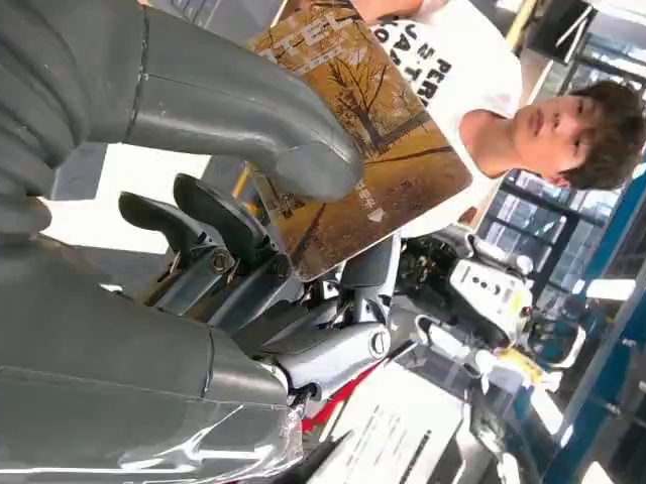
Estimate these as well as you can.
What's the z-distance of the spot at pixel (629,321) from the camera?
Maybe 352.4 centimetres.
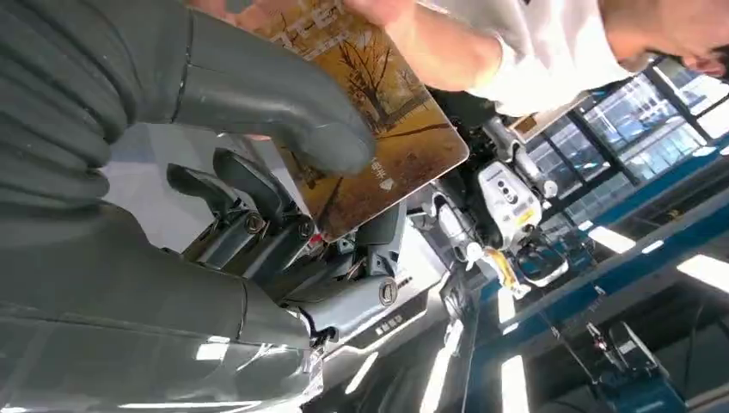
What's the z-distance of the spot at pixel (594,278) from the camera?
Maybe 366.1 centimetres.
